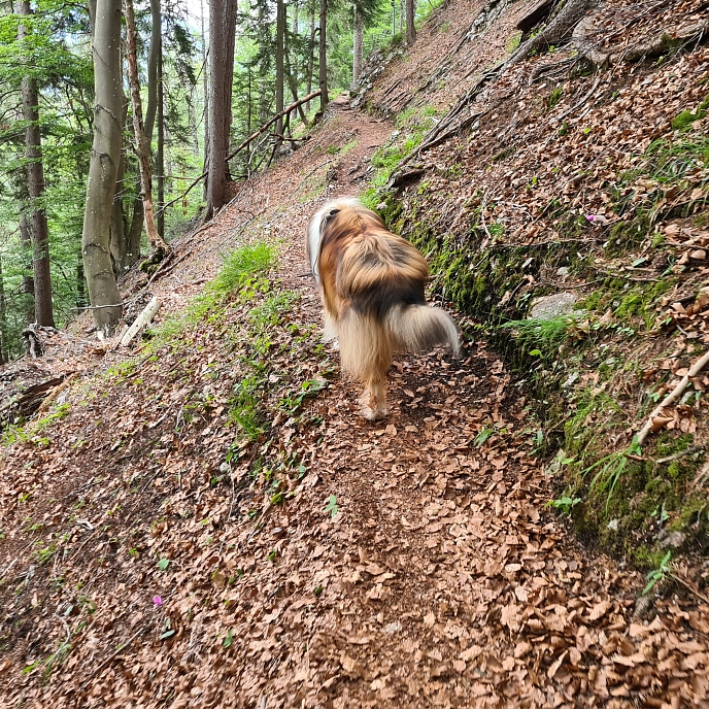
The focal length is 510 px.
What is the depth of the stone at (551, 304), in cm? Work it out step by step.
Edges: (530, 311), (577, 300)
Real span ≈ 37.4 cm
Span in pixels = sqrt((577 - 530)^2 + (311 - 300)^2) = 48 px
Distance = focal length * real span / span in pixels = 510 * 37.4 / 48 = 397.4 cm
